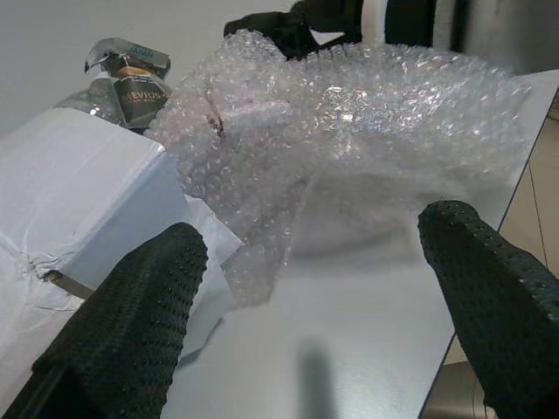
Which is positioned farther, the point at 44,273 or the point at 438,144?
the point at 438,144

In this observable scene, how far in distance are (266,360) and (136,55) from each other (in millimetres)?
231

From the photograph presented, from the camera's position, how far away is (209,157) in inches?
6.35

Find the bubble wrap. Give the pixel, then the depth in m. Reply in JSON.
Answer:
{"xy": [349, 131], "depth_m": 0.154}

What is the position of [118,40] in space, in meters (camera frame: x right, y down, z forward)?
(-0.124, -0.127, 0.266)

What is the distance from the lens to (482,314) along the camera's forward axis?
73 millimetres

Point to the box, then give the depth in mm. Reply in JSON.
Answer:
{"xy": [79, 192], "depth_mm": 114}

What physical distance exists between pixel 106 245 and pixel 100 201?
14mm

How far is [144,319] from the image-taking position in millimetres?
66

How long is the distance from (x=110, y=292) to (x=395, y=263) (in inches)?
6.88

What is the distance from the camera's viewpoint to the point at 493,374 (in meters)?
0.07

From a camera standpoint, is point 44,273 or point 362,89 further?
point 362,89

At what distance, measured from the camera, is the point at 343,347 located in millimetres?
180

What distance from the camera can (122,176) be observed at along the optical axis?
0.374 feet

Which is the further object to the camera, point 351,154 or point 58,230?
point 351,154

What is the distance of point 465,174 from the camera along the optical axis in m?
0.17

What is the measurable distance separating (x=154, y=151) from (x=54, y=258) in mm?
42

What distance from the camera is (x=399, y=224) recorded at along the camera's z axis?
0.737 feet

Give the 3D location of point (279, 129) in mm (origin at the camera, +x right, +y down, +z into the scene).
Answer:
(-2, -35, 158)
